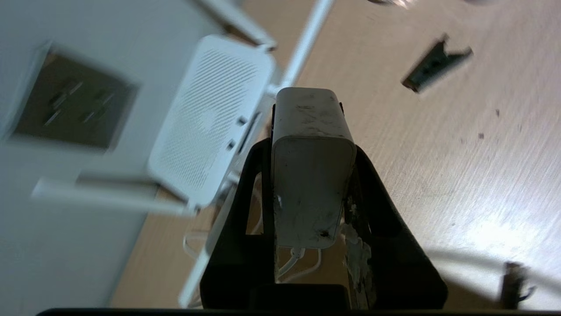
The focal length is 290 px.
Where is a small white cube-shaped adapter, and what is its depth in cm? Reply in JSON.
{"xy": [314, 148], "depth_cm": 9.3}
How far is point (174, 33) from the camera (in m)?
0.349
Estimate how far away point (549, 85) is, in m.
0.248
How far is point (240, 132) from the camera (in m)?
0.337
